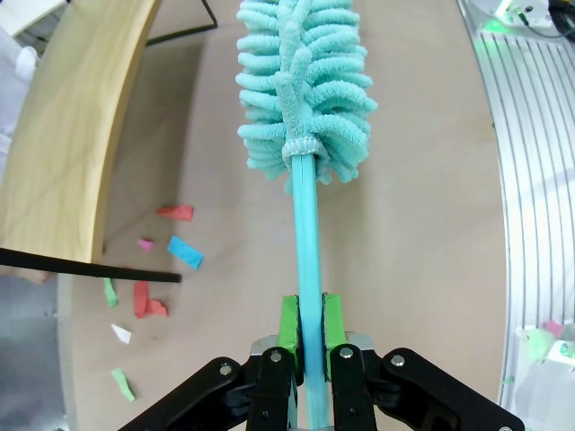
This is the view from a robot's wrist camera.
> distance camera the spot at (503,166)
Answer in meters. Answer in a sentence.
Its depth is about 0.479m.
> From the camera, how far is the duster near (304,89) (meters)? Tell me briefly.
0.124m or so.
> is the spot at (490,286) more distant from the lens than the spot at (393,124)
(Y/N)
N
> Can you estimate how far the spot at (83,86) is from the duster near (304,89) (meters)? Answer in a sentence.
It's about 0.293m.
